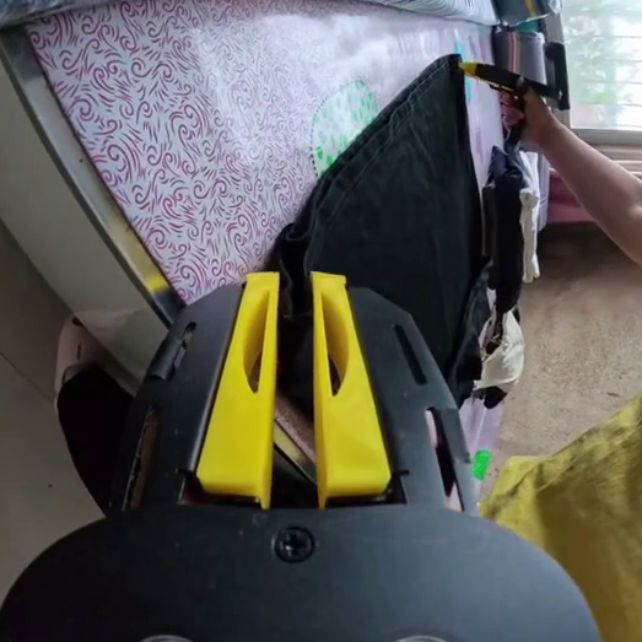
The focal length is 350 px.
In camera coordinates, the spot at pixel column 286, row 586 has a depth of 0.04 m.
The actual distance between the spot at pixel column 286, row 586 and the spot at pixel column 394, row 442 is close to 0.04 m.
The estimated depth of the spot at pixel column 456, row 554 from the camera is 0.05 m.
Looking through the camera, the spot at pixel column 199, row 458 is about 0.07 m away.
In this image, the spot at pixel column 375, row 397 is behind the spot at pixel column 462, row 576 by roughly 0.04 m.
